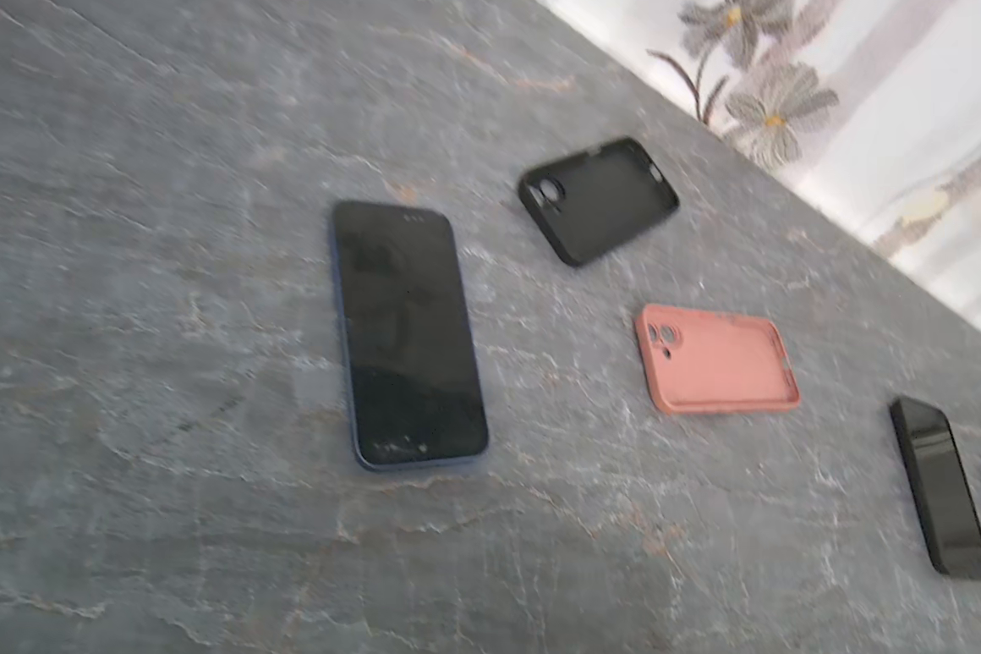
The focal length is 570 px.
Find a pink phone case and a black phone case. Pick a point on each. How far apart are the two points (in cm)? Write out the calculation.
Pink phone case: at (714, 356), depth ≈ 43.1 cm
Black phone case: at (561, 218), depth ≈ 40.9 cm
Gap across the image ≈ 14.8 cm
Depth gap = 43.1 - 40.9 = 2.2 cm
Distance = √(gap across the image² + depth gap²) = √(14.8² + 2.2²) = 15.0 cm
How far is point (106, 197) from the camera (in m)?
0.268
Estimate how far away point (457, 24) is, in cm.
44.2
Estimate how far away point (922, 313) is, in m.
0.638
